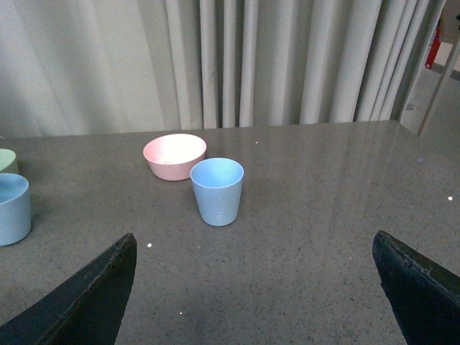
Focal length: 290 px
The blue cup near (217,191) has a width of 0.070 m.
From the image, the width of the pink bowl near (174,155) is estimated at 0.113 m.
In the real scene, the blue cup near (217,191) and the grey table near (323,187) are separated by 0.225 m, point to point.
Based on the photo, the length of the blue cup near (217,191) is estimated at 0.104 m.
